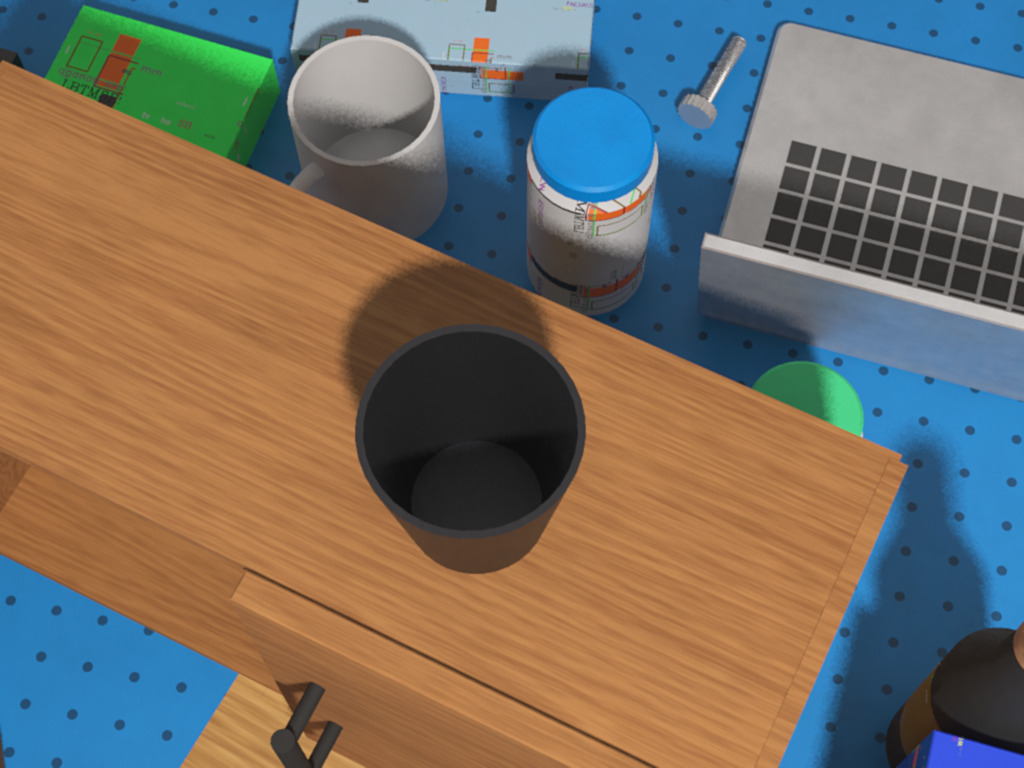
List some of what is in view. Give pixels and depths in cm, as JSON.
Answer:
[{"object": "mug", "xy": [369, 122], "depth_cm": 109.6}, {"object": "bolt", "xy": [701, 103], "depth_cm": 108.5}]

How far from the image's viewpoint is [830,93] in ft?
3.612

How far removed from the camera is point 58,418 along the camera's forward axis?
736mm

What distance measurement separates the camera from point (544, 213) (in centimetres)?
95.5

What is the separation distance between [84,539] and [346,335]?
1.038 ft

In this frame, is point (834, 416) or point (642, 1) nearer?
point (834, 416)

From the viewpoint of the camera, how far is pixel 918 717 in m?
0.869

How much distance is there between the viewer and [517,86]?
110.3 centimetres

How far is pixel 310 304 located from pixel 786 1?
1.700 ft

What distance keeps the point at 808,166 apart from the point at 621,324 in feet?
0.512

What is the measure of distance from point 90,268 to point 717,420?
281mm

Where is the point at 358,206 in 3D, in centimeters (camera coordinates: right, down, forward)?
(-9.0, -10.4, 102.5)

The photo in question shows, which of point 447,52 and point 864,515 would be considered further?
point 447,52

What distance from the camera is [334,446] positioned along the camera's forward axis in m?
0.730

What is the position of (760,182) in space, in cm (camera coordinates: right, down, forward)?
(15.3, -12.4, 107.6)

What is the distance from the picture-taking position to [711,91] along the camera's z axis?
1.097 metres

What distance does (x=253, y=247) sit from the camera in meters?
0.767

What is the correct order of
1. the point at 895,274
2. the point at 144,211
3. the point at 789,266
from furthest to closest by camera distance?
the point at 895,274
the point at 789,266
the point at 144,211
